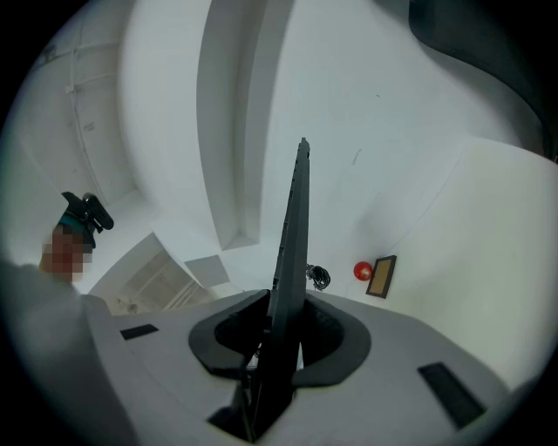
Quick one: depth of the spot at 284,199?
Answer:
Maybe 40.6 centimeters.
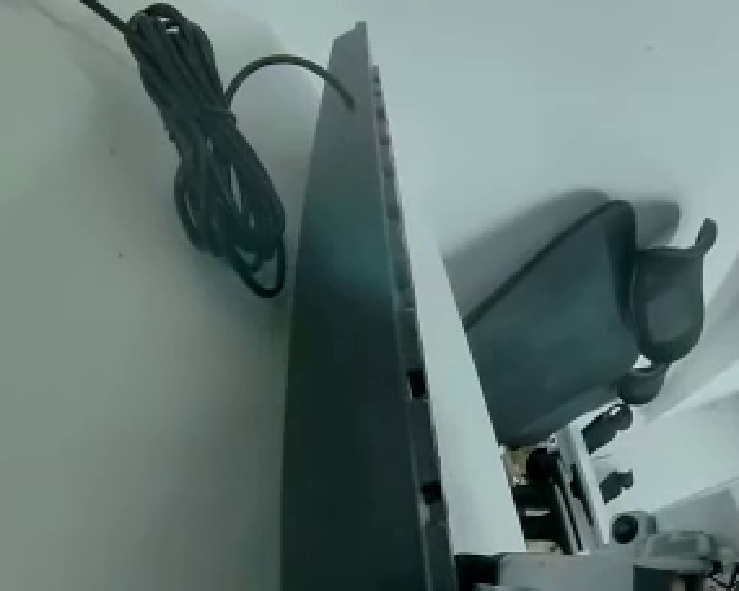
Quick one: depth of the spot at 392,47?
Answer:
Maybe 33.7 centimeters.
